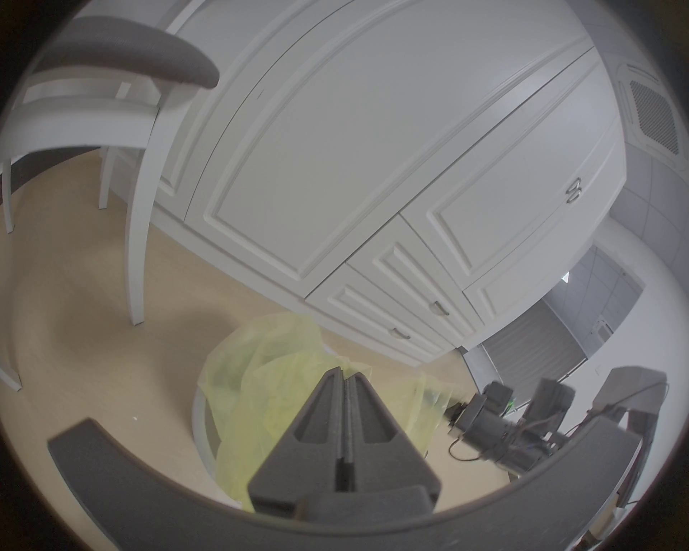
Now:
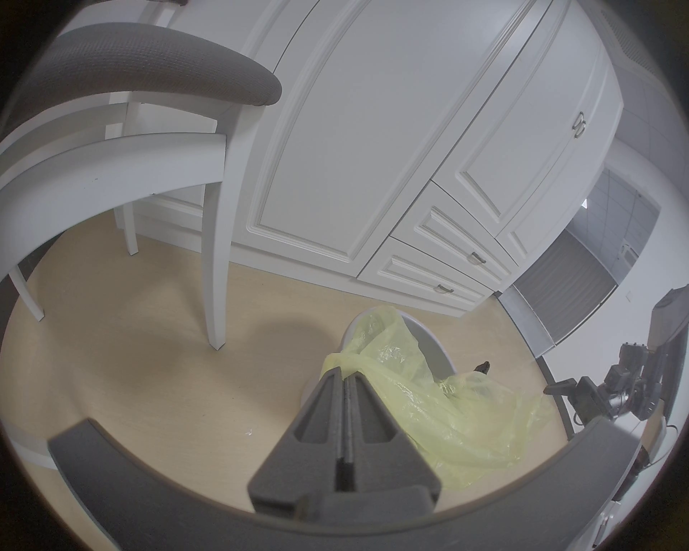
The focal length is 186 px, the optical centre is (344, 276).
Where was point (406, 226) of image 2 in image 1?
[365, 257]
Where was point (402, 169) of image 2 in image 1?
[369, 195]
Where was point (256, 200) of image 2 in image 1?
[218, 191]
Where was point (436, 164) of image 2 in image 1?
[407, 198]
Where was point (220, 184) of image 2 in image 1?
[144, 151]
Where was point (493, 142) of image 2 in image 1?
[475, 188]
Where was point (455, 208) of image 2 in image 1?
[422, 250]
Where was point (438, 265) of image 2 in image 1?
[396, 307]
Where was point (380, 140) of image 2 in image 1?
[351, 159]
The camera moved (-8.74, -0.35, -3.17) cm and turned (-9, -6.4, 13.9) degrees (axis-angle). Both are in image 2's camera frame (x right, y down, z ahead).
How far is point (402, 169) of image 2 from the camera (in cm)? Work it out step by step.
Match in image 1: (369, 195)
Lens distortion: too large to triangulate
Estimated depth ≈ 37.5 cm
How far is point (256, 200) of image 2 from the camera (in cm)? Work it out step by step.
Match in image 1: (218, 191)
Lens distortion: too large to triangulate
Estimated depth ≈ 38.1 cm
